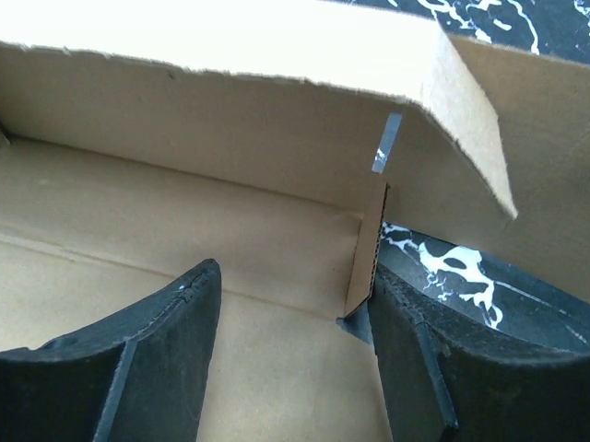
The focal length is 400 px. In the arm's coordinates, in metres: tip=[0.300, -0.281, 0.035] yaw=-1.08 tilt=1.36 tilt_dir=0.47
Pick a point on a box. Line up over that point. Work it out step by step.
Box: at (148, 133)
Going straight down, the gripper lands at: (289, 286)
Error right in the picture ≈ -0.061 m
Error up in the picture ≈ 0.056 m
Picture right, in the arm's axes = (cos(yaw), sin(yaw)) = (cos(-1.08), sin(-1.08)) = (0.471, -0.882)
Picture up, in the arm's axes = (-sin(yaw), cos(yaw)) = (0.882, 0.471)
Move = error right · picture right + error up · picture up = -0.061 · (0.471, -0.882) + 0.056 · (0.882, 0.471) = (0.021, 0.080) m
Goal = tip + move = (0.300, -0.281) + (0.021, 0.080) = (0.321, -0.201) m
Distance to move = √(0.021² + 0.080²) = 0.083 m
Lined up before the move (within 0.02 m)? 0.083 ≥ 0.02, so no
